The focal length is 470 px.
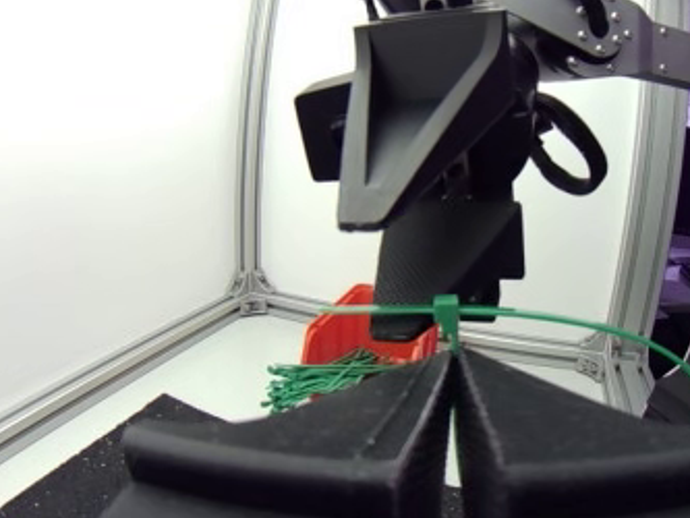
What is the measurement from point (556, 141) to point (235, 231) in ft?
2.065

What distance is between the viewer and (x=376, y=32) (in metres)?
0.142

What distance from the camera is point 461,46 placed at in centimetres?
13.2

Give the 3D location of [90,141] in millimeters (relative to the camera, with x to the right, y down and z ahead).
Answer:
(-368, -153, 580)

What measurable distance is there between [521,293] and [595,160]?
1.939 ft

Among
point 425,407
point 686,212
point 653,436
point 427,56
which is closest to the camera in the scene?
point 653,436

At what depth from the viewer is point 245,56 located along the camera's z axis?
844mm

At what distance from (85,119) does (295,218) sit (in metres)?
0.456

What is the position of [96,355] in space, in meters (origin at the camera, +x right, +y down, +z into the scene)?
(-0.389, 0.147, 0.643)

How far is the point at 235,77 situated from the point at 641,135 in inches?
28.74

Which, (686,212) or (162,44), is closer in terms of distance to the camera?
(162,44)

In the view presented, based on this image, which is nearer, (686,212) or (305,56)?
(305,56)

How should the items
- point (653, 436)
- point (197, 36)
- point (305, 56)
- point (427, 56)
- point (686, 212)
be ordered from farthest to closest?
point (686, 212) → point (305, 56) → point (197, 36) → point (427, 56) → point (653, 436)

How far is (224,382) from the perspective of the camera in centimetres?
68.1

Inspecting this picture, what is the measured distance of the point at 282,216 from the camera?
0.925m

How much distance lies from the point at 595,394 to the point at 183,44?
0.875 meters

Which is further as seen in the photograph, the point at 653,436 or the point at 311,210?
the point at 311,210

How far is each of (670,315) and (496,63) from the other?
122.5cm

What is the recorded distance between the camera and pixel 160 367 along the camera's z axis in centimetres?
70.4

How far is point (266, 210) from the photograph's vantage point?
0.937 meters

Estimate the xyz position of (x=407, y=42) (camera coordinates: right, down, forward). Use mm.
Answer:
(18, -69, 138)

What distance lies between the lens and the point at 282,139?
88.8 cm

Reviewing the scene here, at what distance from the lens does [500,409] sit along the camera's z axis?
60mm
